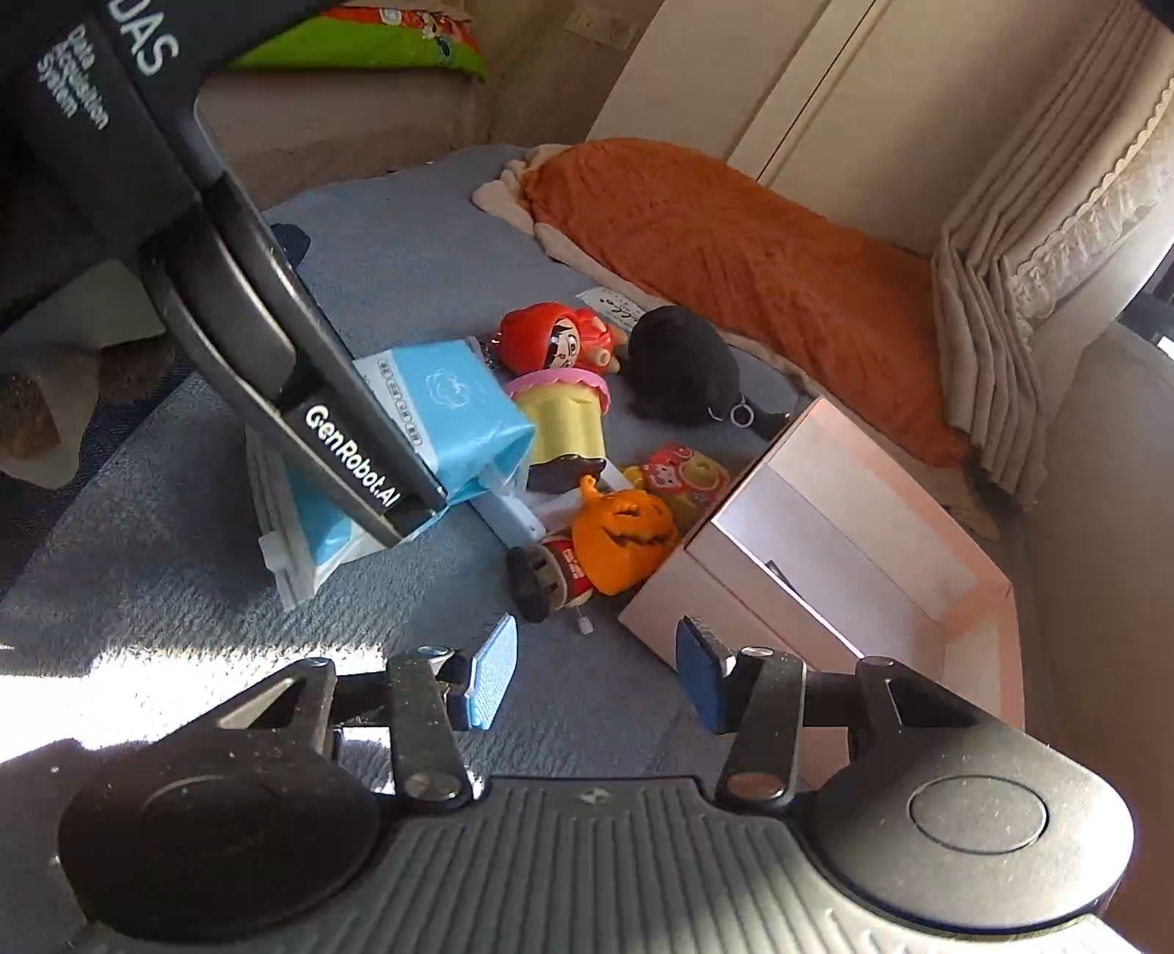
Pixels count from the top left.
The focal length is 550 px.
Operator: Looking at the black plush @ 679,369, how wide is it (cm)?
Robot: 8.1 centimeters
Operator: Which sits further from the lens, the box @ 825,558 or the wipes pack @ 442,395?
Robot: the box
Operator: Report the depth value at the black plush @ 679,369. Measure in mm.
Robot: 348 millimeters
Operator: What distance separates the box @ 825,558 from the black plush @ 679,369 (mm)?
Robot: 155 millimeters
